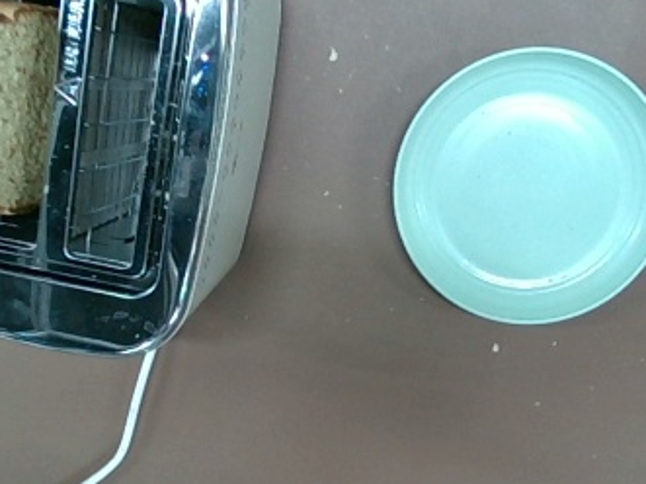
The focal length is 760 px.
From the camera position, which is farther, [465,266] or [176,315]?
[465,266]

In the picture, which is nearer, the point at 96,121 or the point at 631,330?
the point at 96,121

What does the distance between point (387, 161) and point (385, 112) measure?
1.40 inches

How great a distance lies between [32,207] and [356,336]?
10.61 inches

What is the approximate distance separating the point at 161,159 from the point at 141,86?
0.261ft

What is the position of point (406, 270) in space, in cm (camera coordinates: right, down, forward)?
(6.5, 2.2, 57.8)

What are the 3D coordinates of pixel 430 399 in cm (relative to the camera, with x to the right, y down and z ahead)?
(8.6, 12.6, 59.7)

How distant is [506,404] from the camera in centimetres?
59.3

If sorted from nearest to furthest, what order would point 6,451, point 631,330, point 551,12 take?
point 551,12
point 631,330
point 6,451

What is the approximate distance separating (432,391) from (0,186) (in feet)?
1.17

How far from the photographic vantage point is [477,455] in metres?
0.60

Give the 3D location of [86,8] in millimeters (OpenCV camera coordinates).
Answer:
(-116, -114, 379)

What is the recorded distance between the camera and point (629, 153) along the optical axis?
537 mm

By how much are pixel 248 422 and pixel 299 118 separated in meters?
0.25

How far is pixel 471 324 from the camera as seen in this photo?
583 mm

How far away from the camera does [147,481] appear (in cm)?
62.9

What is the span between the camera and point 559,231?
0.56 meters

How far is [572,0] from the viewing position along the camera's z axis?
1.747 feet

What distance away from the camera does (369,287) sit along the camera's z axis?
1.913 ft

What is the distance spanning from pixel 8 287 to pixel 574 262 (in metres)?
0.39

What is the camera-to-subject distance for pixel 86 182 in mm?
411

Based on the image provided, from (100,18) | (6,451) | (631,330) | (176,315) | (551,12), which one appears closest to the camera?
(100,18)
